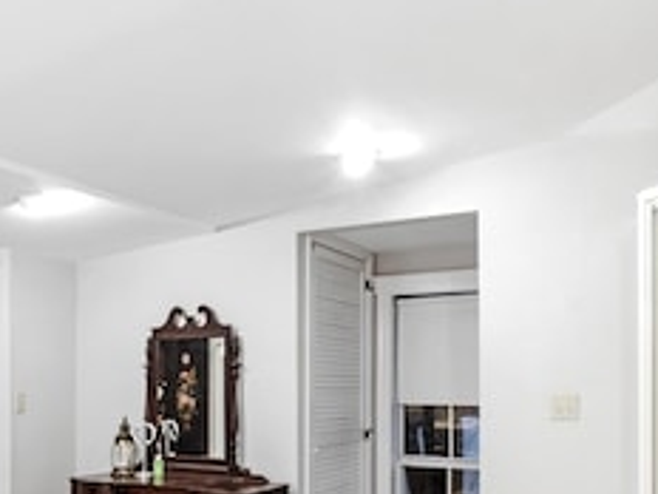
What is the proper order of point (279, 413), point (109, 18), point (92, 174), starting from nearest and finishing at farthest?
point (109, 18)
point (92, 174)
point (279, 413)

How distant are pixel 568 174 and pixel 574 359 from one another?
31.7 inches

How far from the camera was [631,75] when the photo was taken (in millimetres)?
3161

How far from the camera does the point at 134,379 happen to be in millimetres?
4662

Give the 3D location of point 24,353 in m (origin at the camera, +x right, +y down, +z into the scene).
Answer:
(-1.79, 0.62, 4.53)

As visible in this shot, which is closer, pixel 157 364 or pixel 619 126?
pixel 619 126

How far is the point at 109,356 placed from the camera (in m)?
4.79

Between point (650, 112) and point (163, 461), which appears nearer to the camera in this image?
point (650, 112)

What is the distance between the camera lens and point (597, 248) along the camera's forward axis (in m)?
3.65

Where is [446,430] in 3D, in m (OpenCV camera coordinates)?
(0.71, 1.14, 4.95)

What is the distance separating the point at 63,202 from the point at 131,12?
1750 millimetres

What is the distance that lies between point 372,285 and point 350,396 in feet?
2.49

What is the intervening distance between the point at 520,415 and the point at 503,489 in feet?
1.14

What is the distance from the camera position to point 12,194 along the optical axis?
137 inches

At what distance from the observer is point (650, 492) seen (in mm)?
2920

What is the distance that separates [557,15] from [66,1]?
4.69ft

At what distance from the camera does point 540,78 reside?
3072 millimetres

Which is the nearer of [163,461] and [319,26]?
[319,26]

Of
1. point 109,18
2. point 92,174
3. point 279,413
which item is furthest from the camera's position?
point 279,413

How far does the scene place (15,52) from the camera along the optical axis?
224 cm

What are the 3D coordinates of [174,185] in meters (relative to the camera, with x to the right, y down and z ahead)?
(-0.70, -0.25, 3.61)

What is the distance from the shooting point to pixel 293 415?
4.15 meters

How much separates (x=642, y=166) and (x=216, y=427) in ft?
7.83
